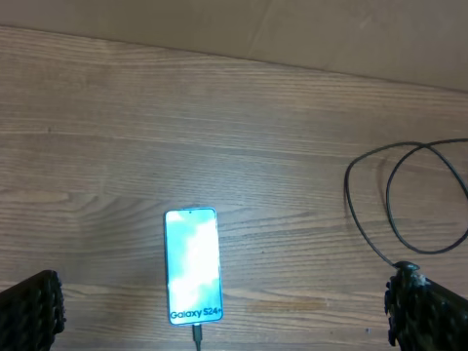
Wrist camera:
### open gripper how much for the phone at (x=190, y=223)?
Approximately 7.5 centimeters.

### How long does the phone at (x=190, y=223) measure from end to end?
Approximately 16.0 centimeters.

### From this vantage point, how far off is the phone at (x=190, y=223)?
Approximately 46.5 centimeters.

